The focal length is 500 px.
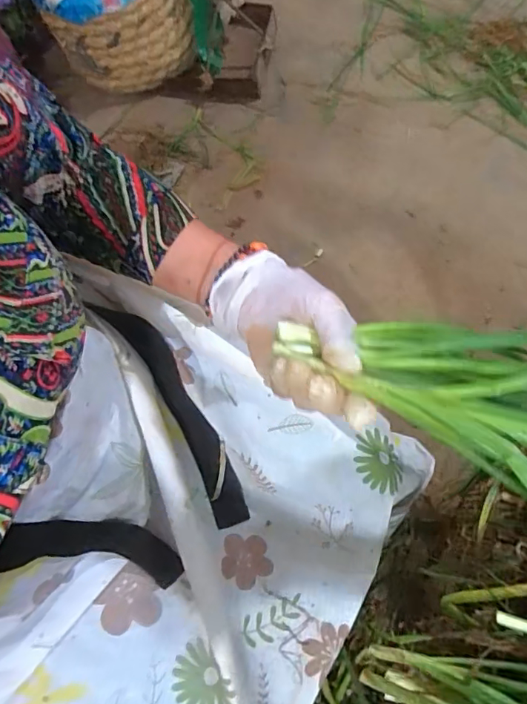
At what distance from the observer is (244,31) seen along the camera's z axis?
3.809 feet

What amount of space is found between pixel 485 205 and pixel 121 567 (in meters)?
0.95

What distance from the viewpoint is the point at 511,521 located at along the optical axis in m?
0.46

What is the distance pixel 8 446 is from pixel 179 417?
0.23 metres

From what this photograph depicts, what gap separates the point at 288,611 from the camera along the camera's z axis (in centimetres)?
50.0

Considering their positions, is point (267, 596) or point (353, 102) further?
point (353, 102)

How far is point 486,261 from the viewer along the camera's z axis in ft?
3.21

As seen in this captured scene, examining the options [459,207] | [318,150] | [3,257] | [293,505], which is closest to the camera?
[3,257]

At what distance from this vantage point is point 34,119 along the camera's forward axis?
0.28 meters

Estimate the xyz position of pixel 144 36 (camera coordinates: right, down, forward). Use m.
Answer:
(-0.257, -0.683, 1.045)

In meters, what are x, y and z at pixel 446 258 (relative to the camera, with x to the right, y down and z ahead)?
(0.383, -0.196, 1.004)

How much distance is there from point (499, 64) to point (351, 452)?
1155mm

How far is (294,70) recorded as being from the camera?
1166mm

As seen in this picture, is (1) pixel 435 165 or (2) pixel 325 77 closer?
(1) pixel 435 165

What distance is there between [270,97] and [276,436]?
98.4cm

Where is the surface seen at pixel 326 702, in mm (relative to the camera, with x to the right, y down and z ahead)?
(96, 523, 775)

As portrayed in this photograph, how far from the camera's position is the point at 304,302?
0.31 m

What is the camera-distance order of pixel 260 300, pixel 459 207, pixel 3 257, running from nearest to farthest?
1. pixel 3 257
2. pixel 260 300
3. pixel 459 207

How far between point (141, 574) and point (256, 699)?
0.502 ft

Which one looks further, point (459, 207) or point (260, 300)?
point (459, 207)

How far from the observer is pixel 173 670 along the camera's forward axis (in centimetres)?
45.3

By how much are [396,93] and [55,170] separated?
42.06 inches

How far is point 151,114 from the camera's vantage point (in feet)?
3.74
